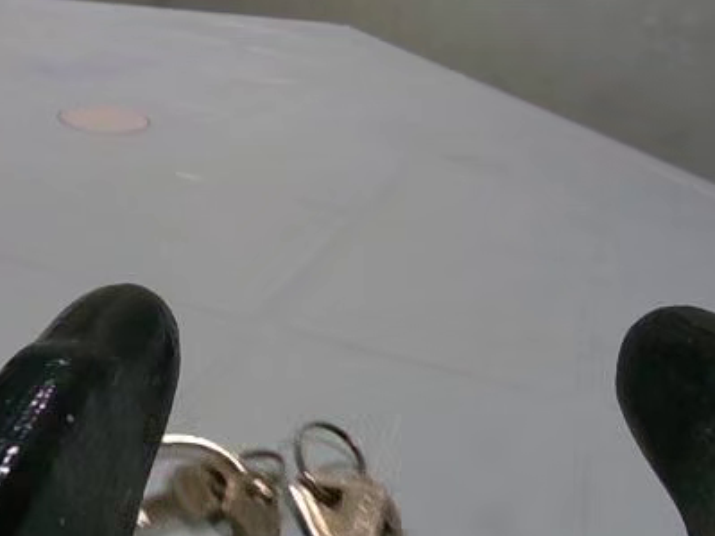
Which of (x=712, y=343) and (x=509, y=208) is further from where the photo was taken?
(x=509, y=208)

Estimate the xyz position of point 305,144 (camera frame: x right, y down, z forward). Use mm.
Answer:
(-33, -78, 459)

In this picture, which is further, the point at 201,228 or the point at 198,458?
the point at 201,228

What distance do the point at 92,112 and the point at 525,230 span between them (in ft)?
0.889

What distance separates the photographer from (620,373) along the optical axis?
0.105 m

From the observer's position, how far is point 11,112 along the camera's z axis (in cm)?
42.5

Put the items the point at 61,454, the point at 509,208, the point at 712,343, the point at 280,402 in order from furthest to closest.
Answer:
the point at 509,208 → the point at 280,402 → the point at 712,343 → the point at 61,454

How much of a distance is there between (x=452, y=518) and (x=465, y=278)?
0.482 ft

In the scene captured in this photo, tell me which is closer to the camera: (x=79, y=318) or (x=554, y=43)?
(x=79, y=318)

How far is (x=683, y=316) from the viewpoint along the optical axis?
95 millimetres

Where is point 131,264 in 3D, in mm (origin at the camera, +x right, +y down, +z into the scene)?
(-90, -2, 291)

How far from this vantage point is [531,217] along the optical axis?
1.343ft

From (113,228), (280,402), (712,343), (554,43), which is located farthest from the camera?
(554,43)

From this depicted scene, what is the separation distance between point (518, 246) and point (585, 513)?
18.2 centimetres

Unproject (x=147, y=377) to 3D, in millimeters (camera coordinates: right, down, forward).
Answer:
(-25, 13, 88)

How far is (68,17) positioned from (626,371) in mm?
714

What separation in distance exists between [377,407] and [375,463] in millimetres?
26

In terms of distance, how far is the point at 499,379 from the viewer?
0.858 ft

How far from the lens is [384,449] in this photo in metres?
0.217

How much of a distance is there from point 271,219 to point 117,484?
27.6 centimetres

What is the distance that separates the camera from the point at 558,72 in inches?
32.98

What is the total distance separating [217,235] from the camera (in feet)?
1.072

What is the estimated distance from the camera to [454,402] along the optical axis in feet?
0.799
